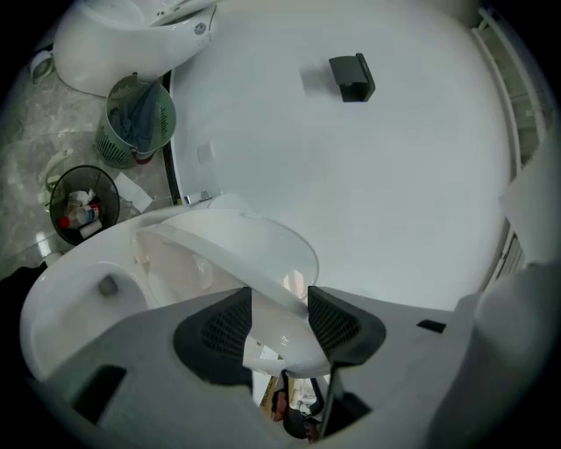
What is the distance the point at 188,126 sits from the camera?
0.559 m

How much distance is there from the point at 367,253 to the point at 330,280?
236 mm

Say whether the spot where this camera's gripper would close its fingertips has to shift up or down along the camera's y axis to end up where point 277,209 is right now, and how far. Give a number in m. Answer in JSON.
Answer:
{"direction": "up", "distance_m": 0.120}

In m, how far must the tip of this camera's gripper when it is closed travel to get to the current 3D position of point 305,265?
0.198

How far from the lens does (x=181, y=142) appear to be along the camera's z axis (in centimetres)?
60.1

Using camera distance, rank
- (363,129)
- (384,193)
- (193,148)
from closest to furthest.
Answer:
1. (363,129)
2. (384,193)
3. (193,148)

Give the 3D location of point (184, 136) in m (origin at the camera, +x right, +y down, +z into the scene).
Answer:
(-0.550, -0.506, 0.585)

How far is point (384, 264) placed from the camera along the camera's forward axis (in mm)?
549

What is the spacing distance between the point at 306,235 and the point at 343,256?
0.209 metres

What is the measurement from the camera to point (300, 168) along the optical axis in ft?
1.702

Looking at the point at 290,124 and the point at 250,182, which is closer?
the point at 290,124

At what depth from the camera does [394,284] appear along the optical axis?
565 millimetres

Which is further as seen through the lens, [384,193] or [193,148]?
[193,148]

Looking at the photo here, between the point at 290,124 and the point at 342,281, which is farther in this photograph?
the point at 342,281

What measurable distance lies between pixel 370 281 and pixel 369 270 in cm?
8.2

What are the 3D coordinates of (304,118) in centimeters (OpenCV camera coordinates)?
(10.0, -42.5, 44.9)

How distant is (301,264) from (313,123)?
52.6cm

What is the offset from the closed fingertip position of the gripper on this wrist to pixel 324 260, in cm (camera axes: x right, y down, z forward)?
(21.3, 12.5, 50.8)

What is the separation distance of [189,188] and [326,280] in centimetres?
92.9

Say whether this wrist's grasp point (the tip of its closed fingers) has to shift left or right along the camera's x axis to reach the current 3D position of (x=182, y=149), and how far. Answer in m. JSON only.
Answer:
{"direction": "left", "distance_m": 0.576}

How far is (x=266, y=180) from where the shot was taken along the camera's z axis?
56.6cm

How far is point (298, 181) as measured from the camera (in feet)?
1.763

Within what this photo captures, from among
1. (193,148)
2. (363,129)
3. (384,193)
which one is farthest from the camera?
(193,148)

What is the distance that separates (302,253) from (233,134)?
0.602 metres

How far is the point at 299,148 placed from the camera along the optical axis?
494mm

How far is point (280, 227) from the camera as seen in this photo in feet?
0.905

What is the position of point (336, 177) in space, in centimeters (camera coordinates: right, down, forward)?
(22.8, -18.7, 49.5)
